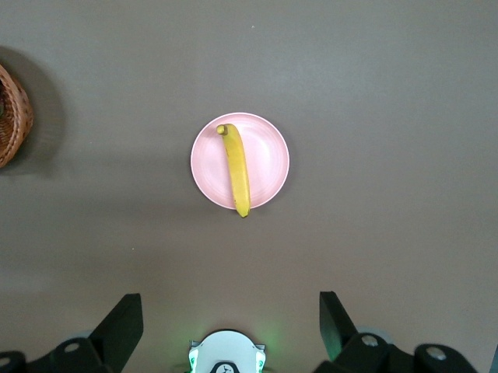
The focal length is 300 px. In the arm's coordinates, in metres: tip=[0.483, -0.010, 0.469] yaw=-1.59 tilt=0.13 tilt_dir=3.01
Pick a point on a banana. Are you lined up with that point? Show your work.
Banana: pixel (236, 171)
Where the gripper would land: (246, 164)
Offset right in the image ≈ -0.020 m
Offset up in the image ≈ -0.012 m
Image right, in the arm's axes = (cos(yaw), sin(yaw)) = (cos(-1.59), sin(-1.59)) = (-0.019, -1.000)
Image up, in the arm's axes = (-sin(yaw), cos(yaw)) = (1.000, -0.019)
Move = offset right × image right + offset up × image up = -0.020 × (-0.019, -1.000) + (-0.012) × (1.000, -0.019) = (-0.012, 0.020) m
Goal = tip + move = (0.483, -0.010) + (-0.012, 0.020) = (0.471, 0.010) m
Length of the move = √((-0.012)² + 0.020²) = 0.023 m
Lined up (within 0.02 m)? 0.023 ≥ 0.02, so no
